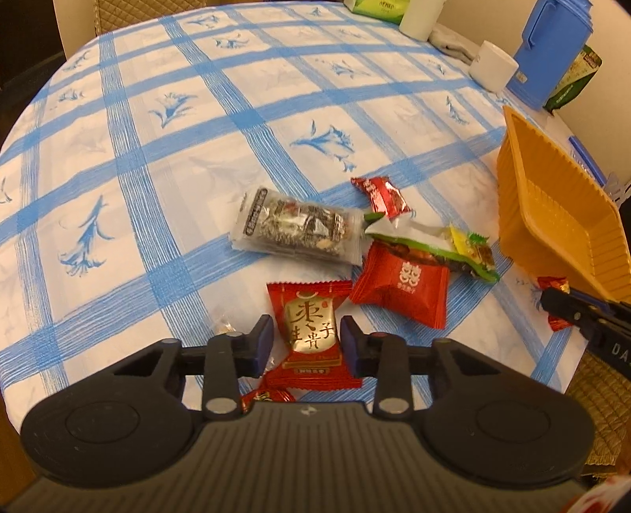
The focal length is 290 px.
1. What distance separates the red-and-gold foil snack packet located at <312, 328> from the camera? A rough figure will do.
0.15 m
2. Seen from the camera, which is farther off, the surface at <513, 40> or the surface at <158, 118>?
the surface at <513, 40>
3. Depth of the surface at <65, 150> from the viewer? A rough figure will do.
0.20 m
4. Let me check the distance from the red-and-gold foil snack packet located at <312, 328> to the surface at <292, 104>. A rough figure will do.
0.23 m
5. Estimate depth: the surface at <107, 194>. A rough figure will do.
0.19 m
